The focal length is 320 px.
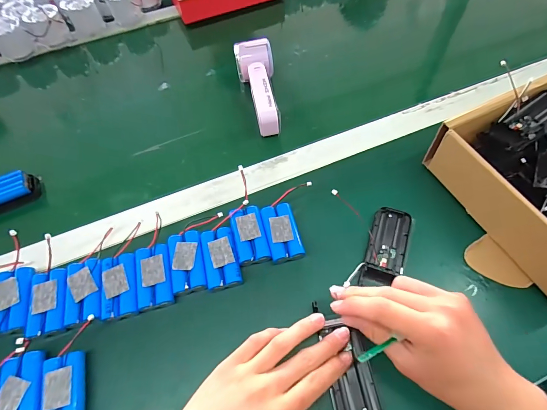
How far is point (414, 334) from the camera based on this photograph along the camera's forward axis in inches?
9.24

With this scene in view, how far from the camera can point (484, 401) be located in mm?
228

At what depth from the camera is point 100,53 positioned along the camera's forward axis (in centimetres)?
64.1

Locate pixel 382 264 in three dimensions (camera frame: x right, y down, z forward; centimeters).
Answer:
(11.7, 6.4, 33.8)

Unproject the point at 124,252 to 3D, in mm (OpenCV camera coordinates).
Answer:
(-167, 53, 356)

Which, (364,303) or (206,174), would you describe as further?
(206,174)

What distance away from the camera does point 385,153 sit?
1.393 ft

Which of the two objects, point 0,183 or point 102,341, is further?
point 0,183

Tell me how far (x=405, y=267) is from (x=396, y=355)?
0.344 ft

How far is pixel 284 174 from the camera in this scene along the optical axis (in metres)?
0.410

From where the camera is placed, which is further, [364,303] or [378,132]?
[378,132]

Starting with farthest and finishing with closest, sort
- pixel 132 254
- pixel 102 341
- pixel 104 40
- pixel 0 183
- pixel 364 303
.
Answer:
pixel 104 40, pixel 0 183, pixel 132 254, pixel 102 341, pixel 364 303

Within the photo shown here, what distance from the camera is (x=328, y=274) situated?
345mm

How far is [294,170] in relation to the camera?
1.352ft

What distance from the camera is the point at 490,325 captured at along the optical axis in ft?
1.037

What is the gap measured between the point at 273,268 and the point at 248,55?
0.321m

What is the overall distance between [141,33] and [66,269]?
0.517 meters

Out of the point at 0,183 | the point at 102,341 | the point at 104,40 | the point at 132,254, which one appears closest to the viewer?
the point at 102,341

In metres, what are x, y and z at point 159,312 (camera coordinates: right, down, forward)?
(-0.120, 0.114, 0.335)

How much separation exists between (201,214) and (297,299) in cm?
15.1

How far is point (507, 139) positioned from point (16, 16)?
0.787 meters

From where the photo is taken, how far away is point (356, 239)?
1.170 feet

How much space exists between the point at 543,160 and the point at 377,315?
276mm
